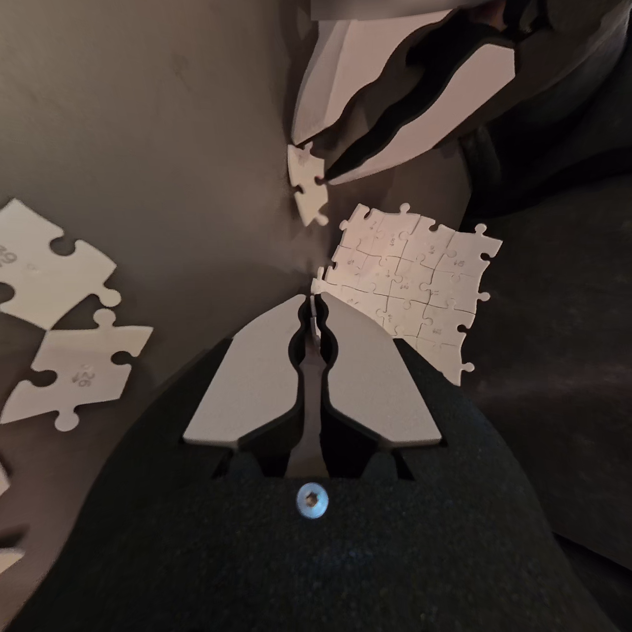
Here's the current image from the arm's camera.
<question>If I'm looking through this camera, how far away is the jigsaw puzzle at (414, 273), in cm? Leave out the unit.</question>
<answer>17.9</answer>
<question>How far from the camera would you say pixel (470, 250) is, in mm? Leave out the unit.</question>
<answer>164</answer>
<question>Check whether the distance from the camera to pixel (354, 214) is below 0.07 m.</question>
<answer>Nope</answer>
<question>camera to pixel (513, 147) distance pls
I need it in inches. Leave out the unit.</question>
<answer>11.1</answer>
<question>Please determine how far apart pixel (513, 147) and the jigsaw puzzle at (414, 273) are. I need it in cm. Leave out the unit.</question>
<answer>23.2</answer>
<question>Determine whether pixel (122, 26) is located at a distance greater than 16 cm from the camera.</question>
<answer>Nope</answer>
